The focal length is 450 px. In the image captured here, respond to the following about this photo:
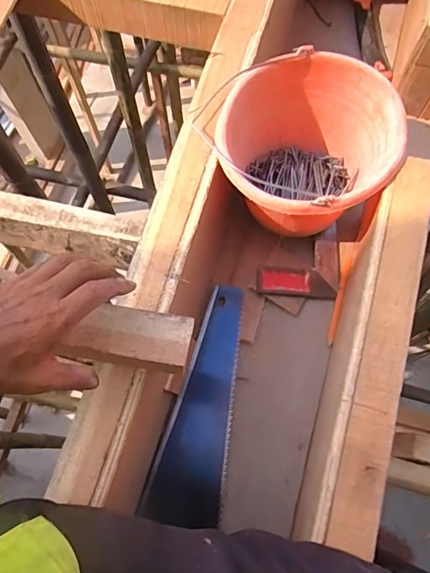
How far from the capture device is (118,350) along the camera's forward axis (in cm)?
42.5

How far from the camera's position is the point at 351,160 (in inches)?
28.22

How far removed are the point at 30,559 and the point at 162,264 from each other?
1.031 feet

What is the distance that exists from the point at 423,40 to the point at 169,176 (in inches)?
17.11

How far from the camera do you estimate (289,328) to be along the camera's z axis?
0.677 metres

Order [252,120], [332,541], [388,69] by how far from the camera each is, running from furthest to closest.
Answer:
[388,69] > [252,120] > [332,541]

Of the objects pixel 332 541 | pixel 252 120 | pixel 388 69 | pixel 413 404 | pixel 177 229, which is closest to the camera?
pixel 332 541

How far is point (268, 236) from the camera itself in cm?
72.3

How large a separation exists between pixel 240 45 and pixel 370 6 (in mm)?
406

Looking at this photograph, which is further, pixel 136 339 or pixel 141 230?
pixel 141 230

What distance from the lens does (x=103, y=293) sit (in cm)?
37.6

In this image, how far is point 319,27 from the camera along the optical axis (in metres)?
0.891

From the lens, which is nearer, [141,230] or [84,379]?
[84,379]

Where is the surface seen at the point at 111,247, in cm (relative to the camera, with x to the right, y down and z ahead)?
(-12.6, -4.8, 54.9)

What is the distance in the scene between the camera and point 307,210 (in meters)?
0.537

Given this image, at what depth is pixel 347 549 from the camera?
1.373ft

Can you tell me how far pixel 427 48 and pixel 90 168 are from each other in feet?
5.541

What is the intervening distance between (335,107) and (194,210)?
296mm

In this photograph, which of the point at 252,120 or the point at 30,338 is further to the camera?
the point at 252,120

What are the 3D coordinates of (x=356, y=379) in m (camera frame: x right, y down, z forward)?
(0.150, 0.098, 0.476)

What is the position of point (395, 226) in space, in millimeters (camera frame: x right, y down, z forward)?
(214, -71, 534)

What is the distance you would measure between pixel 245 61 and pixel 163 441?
21.32 inches

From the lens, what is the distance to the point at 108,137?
7.552 ft
